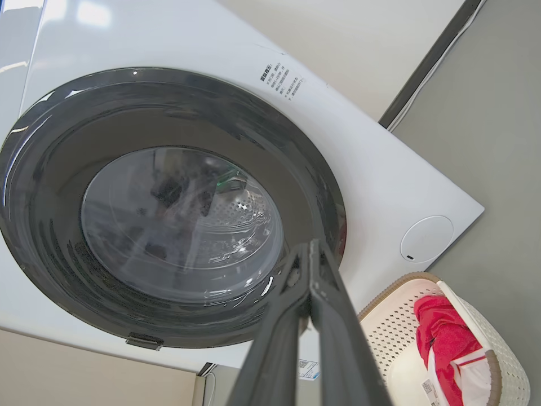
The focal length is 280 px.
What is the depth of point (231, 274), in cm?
54.5
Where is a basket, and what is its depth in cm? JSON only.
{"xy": [388, 320], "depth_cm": 55.0}
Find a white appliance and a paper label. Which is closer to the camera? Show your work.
White appliance: at (65, 40), depth ~ 32.2 cm
Paper label: at (280, 78), depth ~ 37.7 cm
Depths: 32.2 < 37.7
Closer to the camera: white appliance
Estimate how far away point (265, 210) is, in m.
0.495
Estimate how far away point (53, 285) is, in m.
0.430
